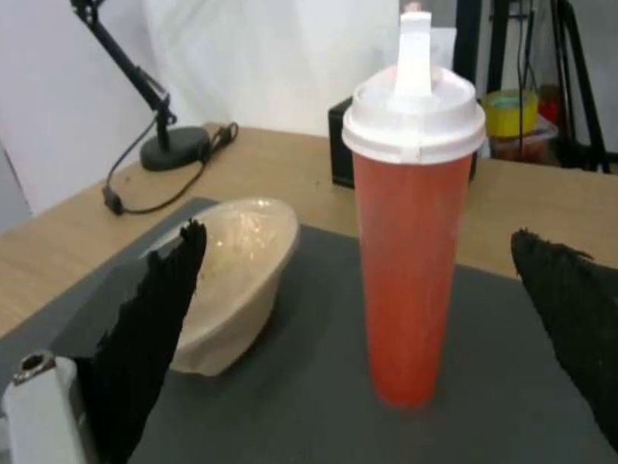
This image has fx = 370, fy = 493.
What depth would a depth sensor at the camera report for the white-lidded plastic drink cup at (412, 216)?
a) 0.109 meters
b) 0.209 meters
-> b
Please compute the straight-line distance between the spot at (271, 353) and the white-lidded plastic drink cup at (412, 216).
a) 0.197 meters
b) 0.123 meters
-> a
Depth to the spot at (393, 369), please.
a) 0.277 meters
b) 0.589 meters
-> a
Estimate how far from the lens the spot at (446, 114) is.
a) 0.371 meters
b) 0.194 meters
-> b
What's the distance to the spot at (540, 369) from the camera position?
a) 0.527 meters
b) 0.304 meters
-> b
